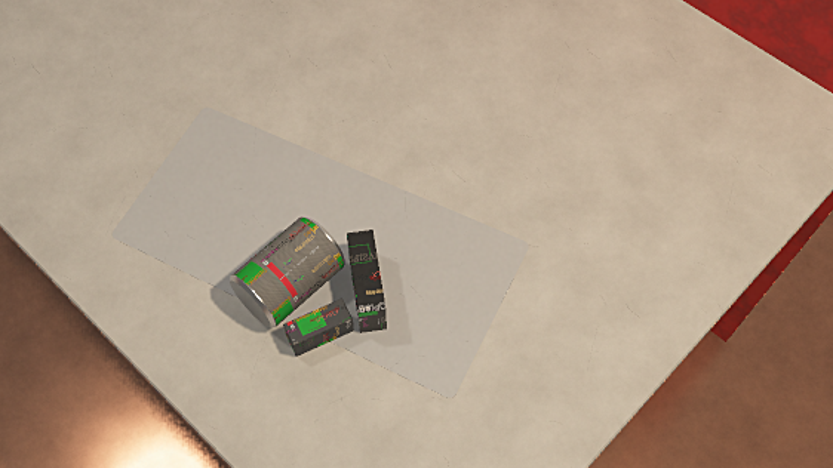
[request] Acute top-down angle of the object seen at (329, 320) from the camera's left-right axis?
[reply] Roughly 27°.
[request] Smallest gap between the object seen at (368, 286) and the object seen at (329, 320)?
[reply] Roughly 0.6 cm.
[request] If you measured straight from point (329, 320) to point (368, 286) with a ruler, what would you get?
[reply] Roughly 5.6 cm.
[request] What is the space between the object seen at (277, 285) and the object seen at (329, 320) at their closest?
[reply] Roughly 0.5 cm.
